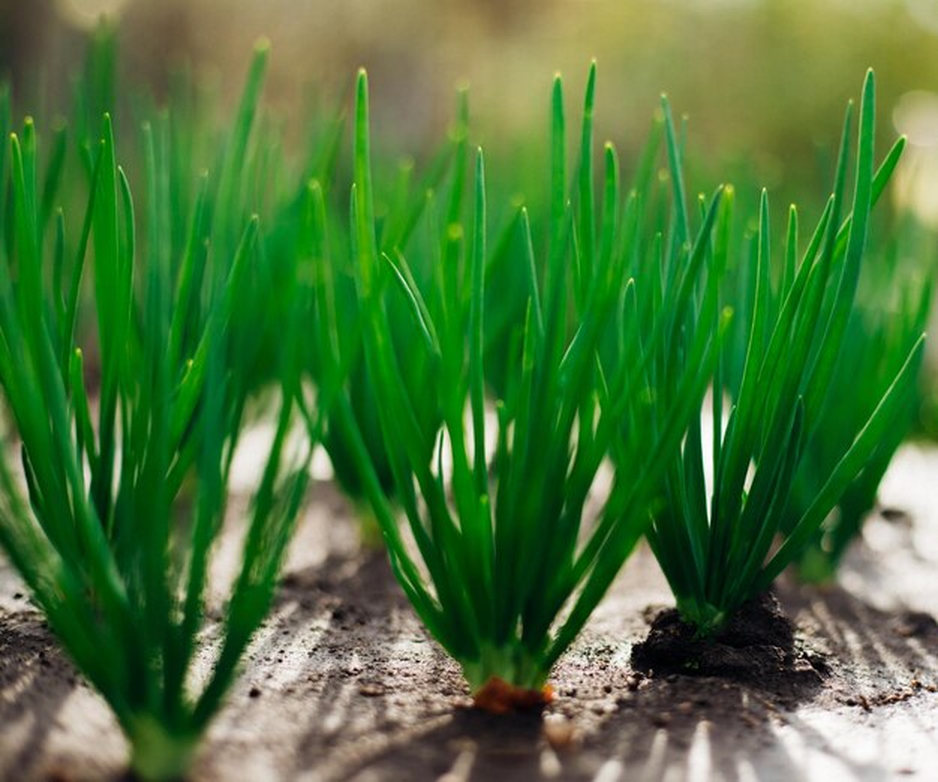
Operator: Say the depth of the young green onion at pixel column 546, row 426. Tell me briefly.
Robot: Approximately 582 millimeters.
Operator: The spot at column 624, row 532 — depth? Tell me briefly.
Robot: About 582 millimeters from the camera.
Operator: If I'm looking through this camera, how far away is the spot at column 463, row 558? Tell me briefly.
Robot: Roughly 593 millimeters from the viewpoint.
